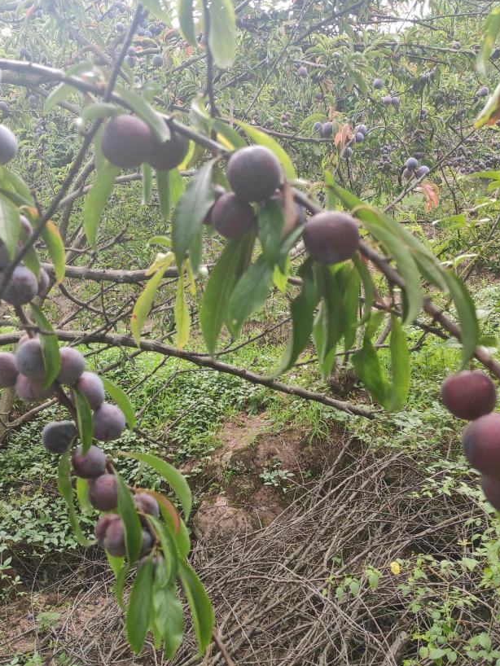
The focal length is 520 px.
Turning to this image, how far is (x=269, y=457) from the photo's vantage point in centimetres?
319

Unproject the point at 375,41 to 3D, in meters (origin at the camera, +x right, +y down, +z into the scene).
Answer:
(0.73, -1.70, 3.11)

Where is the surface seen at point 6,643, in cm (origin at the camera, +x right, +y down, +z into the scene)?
(-118, 151, 248)

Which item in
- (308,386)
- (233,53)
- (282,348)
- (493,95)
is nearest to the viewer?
(233,53)

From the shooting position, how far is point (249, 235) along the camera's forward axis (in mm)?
572

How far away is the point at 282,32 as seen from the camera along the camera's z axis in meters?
2.70

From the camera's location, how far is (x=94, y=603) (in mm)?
2684

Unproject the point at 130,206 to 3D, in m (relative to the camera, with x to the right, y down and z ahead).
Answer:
(-0.77, -0.82, 3.36)

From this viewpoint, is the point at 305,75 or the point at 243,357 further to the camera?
the point at 243,357

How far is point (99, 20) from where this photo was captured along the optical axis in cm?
284

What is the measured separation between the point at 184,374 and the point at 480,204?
269cm

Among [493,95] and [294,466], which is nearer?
[493,95]

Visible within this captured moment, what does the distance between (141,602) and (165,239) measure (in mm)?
535

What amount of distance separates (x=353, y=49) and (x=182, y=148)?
273 cm

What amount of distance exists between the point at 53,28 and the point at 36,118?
737 millimetres

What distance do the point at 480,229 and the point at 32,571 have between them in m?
4.38

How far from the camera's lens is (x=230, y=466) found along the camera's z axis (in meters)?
3.20

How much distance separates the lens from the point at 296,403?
3377 mm

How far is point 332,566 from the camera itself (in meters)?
2.27

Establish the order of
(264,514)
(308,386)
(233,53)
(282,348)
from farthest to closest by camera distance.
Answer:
1. (282,348)
2. (308,386)
3. (264,514)
4. (233,53)

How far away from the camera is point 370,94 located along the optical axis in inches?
130

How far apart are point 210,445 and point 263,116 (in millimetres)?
2146

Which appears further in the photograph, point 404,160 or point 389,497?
point 404,160
